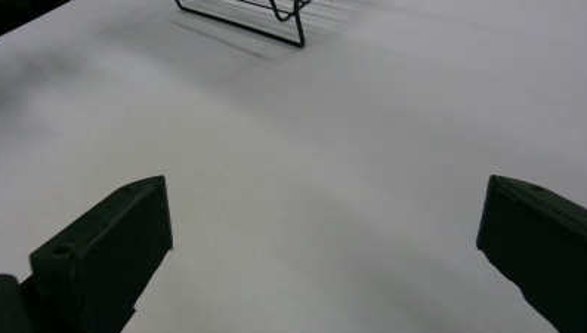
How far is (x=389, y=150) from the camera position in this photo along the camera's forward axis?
200mm

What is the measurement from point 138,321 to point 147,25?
33.9 cm

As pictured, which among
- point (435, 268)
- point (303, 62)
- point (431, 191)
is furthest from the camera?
point (303, 62)

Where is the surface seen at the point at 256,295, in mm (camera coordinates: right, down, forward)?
(-19, 65, 162)

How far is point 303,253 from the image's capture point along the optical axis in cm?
17.0

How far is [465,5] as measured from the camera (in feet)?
0.904

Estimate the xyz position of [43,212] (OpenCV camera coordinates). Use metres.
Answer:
(-0.177, 0.033, 0.226)

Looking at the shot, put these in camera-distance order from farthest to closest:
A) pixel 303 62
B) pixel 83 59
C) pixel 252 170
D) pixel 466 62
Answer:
pixel 83 59 → pixel 303 62 → pixel 466 62 → pixel 252 170

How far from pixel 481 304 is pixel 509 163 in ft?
0.269

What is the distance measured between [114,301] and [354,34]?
0.899 feet

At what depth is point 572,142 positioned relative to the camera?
17.8 cm

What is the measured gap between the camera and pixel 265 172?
208mm

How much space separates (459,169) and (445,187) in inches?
0.59

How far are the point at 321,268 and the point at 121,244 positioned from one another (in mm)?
112

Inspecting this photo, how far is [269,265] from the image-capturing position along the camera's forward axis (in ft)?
0.557

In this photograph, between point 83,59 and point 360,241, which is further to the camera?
point 83,59

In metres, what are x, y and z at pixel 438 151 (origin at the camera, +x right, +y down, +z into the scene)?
(0.087, -0.009, 0.192)

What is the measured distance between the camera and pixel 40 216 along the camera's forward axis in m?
0.224

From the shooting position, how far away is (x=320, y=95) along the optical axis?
242mm

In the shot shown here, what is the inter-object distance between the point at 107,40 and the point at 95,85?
9.0cm

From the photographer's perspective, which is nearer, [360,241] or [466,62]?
[360,241]

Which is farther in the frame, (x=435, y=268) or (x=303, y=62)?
(x=303, y=62)

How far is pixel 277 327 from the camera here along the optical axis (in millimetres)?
150
